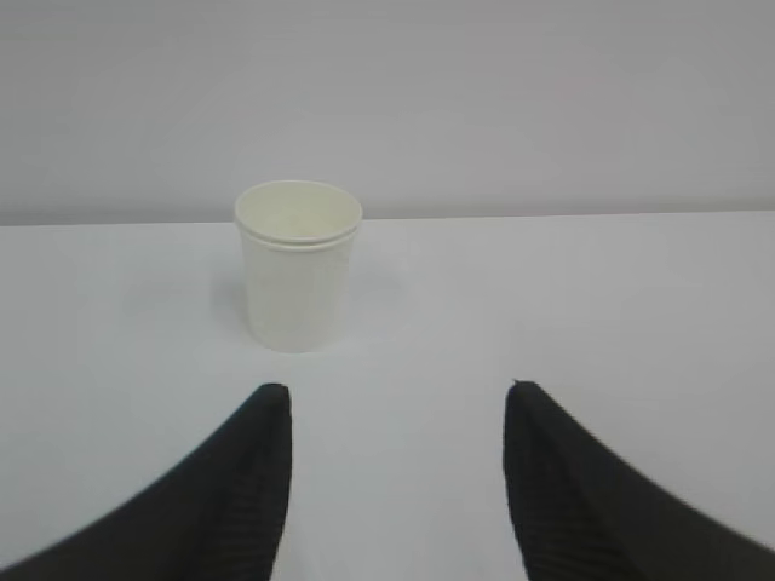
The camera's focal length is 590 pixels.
**Question:** distance from fingertips to the cup? Measure in cm. Answer in JSON.
**Answer:** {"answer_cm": 20.5}

